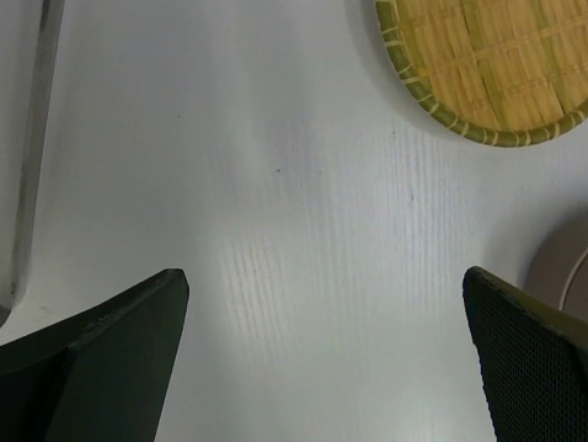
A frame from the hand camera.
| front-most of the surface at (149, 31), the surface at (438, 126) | The surface at (149, 31) |
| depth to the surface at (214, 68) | 25.8 centimeters |
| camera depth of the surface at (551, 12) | 28.2 centimeters |
